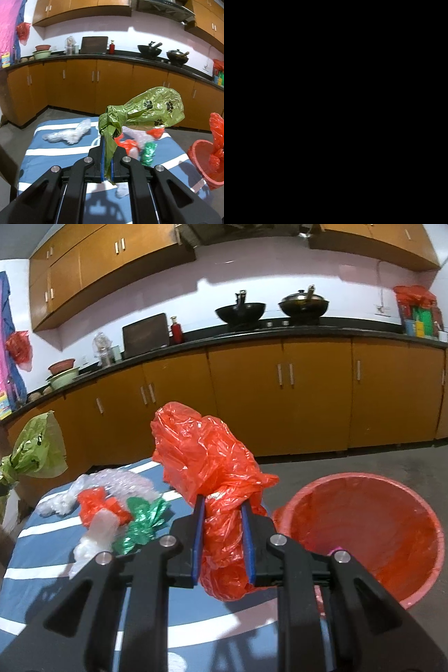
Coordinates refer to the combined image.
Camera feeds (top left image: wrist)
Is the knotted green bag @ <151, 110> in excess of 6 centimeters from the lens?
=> Yep
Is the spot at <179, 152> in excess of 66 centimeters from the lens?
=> Nope
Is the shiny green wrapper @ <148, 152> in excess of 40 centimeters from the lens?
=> Nope
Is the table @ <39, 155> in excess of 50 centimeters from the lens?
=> Nope
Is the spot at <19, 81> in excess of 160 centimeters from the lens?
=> Nope
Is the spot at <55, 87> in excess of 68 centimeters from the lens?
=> Yep
